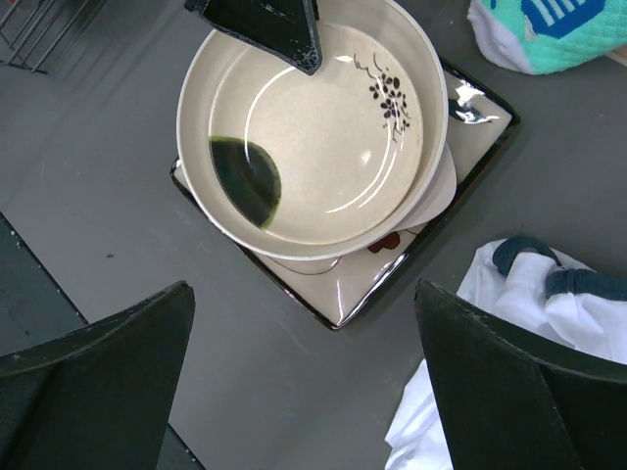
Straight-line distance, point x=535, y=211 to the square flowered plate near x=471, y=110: 8.7 cm.
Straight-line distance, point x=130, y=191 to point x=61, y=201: 9.1 cm.
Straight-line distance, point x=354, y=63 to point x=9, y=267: 42.0 cm.
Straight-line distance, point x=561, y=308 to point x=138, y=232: 35.3 cm.
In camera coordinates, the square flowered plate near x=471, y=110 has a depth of 27.7 cm.
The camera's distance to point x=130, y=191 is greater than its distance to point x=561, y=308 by 16.4 cm.
